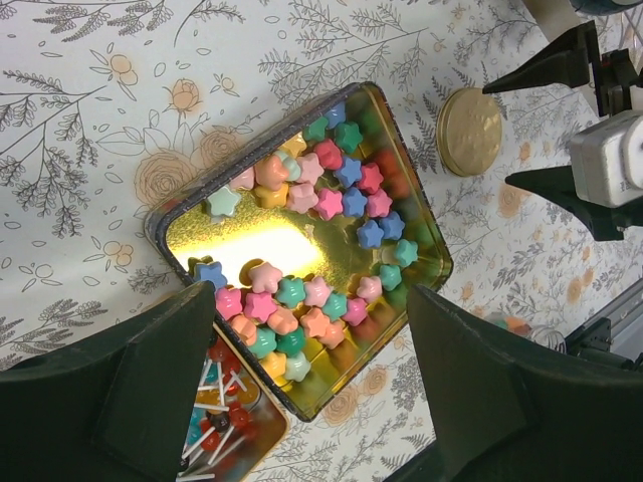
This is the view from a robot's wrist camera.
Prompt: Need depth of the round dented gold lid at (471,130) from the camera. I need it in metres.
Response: 0.370 m.

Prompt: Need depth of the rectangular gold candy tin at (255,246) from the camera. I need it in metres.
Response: 0.281 m.

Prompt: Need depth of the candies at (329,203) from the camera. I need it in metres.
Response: 0.288 m.

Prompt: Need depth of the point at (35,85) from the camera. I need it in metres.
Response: 0.206 m.

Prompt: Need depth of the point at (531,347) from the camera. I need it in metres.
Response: 0.086 m.

